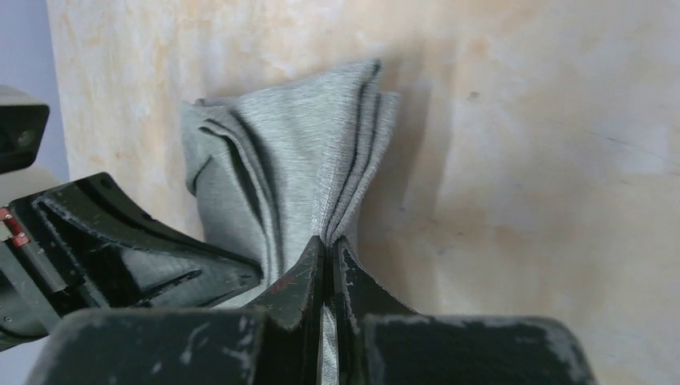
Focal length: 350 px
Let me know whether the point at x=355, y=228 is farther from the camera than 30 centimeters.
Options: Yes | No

No

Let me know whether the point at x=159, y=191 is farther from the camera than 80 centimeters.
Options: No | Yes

No

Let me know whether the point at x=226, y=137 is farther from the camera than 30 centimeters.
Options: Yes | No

No

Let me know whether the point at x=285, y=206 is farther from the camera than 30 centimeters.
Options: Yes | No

No

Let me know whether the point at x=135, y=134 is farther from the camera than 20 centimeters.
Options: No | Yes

Yes

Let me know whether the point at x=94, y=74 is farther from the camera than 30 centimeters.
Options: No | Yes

Yes

